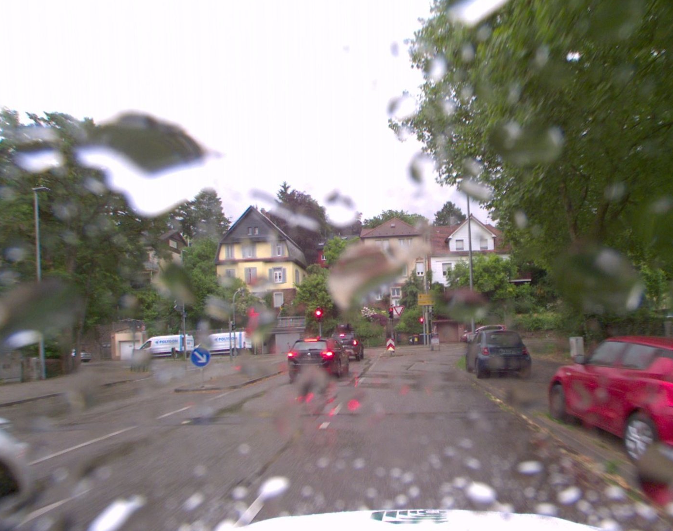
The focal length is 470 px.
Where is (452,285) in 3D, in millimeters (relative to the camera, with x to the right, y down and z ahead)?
(14151, 2327, 55303)

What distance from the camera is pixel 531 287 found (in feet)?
179

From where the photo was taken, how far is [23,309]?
28220mm

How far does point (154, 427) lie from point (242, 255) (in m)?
50.1

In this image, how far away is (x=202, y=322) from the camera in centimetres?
5630

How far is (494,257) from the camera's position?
2031 inches

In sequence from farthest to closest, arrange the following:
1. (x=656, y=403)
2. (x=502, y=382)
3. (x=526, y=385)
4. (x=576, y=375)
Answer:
(x=502, y=382) → (x=526, y=385) → (x=576, y=375) → (x=656, y=403)

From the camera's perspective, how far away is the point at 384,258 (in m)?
60.1

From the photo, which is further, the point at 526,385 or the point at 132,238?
the point at 132,238

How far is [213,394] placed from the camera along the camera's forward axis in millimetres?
14063

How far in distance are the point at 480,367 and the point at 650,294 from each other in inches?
1897

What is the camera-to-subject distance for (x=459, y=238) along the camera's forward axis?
194 ft

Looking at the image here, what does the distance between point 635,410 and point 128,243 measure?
31.4m

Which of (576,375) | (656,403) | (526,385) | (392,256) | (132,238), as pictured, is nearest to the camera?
(656,403)

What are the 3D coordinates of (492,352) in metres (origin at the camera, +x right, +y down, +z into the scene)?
(4.82, 2.63, 13.66)

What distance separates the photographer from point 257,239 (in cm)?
6234

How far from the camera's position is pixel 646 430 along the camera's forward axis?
4425 millimetres

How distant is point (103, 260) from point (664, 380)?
99.2 ft

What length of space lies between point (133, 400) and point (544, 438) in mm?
11133

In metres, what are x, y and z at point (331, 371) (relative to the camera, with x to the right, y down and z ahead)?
(-0.10, 3.58, 15.87)

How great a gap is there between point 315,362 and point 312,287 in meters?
37.7

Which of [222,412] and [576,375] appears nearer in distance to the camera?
[576,375]
